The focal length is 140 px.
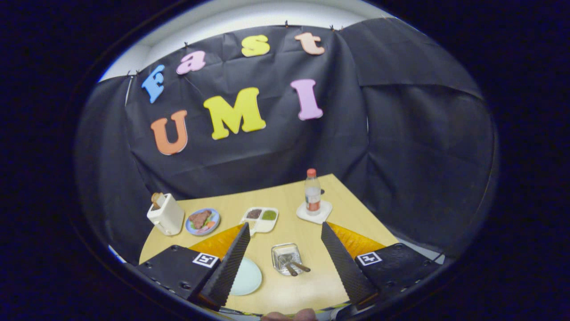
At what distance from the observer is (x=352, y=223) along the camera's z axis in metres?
0.46

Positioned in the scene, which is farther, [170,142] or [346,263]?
[170,142]

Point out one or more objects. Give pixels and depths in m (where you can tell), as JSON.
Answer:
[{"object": "white toaster", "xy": [165, 215]}, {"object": "wooden table", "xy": [285, 218], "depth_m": 0.571}, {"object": "wire cutlery holder", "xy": [286, 257]}, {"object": "red-capped bottle", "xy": [312, 192], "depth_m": 0.505}, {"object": "pale green plate", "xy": [247, 277]}, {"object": "white divided dish", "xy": [261, 218], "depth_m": 0.568}]

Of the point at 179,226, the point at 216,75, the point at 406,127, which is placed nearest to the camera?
the point at 179,226

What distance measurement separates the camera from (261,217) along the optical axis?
57.3cm

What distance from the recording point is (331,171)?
3.416 feet

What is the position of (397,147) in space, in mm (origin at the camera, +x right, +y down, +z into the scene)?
(686, -116, 711)

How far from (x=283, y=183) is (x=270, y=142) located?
32.8 cm

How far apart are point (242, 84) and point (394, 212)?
4.880 feet

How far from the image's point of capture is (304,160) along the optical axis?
97.2 centimetres

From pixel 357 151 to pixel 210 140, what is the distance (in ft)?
3.35

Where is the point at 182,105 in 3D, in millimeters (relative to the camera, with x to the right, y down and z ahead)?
(-707, -440, 671)

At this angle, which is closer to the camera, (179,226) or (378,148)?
(179,226)

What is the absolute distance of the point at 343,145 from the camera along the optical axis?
972 mm

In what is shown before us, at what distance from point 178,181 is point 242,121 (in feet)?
2.23

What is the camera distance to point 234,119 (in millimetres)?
803

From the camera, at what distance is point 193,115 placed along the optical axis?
0.72 meters

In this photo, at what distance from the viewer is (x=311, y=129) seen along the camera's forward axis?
912 mm
